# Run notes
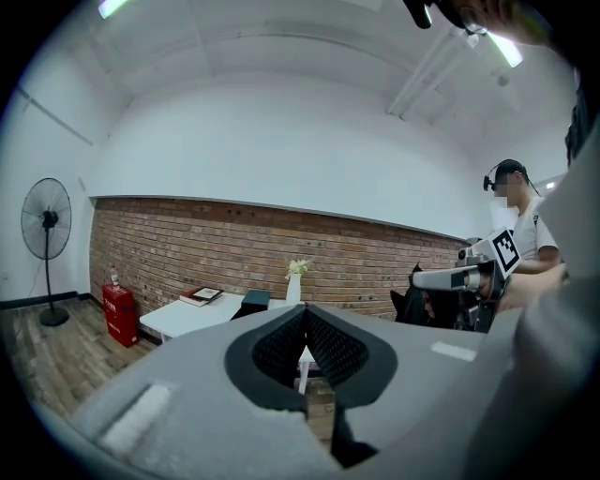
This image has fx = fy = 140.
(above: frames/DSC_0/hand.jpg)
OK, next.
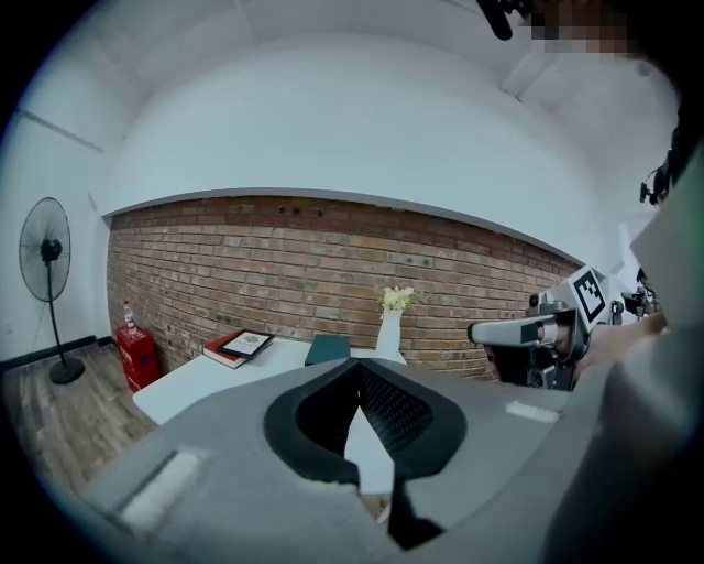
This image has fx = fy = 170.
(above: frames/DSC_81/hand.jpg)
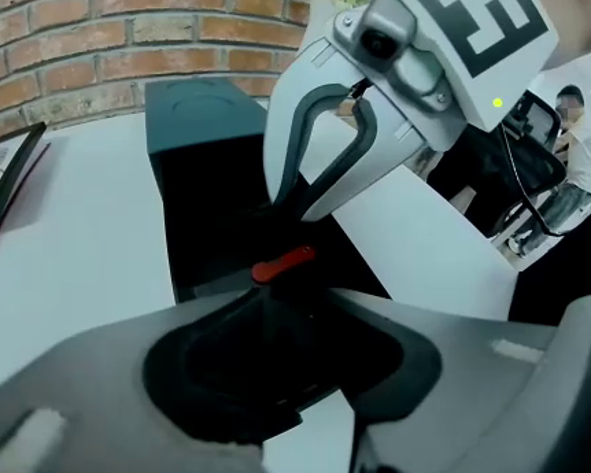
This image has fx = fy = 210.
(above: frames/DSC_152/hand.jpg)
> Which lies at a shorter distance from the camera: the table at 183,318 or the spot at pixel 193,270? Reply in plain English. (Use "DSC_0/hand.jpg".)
The table at 183,318, by the look of it.
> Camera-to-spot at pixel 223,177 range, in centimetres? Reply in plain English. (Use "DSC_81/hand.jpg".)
It's about 59.8 centimeters away.
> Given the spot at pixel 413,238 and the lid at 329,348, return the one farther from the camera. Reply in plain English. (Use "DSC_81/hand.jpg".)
I think the spot at pixel 413,238.
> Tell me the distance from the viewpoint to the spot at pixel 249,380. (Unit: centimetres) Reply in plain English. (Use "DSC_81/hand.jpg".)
That's 42.4 centimeters.
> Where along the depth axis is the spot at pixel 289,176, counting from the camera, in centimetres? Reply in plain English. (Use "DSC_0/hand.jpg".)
97.3 centimeters, roughly.
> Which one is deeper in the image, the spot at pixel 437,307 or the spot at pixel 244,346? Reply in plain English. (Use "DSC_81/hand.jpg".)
Probably the spot at pixel 437,307.
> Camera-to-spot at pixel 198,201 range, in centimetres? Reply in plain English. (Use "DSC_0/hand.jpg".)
Estimated at 101.6 centimeters.
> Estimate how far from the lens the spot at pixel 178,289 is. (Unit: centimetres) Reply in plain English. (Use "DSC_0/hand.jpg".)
That's 93.0 centimeters.
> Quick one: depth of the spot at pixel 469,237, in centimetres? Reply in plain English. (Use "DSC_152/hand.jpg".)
27.7 centimeters, roughly.
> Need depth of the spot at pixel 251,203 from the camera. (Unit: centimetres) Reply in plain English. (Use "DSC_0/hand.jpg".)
That's 96.6 centimeters.
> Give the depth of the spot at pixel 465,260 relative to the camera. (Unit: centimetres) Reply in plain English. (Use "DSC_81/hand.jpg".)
Maybe 79.3 centimeters.
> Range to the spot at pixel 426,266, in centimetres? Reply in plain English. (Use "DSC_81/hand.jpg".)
I'd say 78.7 centimeters.
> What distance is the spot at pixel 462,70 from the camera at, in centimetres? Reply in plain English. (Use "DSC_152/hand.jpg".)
It's roughly 5.9 centimeters from the lens.
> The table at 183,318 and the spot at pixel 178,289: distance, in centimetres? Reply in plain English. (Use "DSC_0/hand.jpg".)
It comes to 63.8 centimeters.
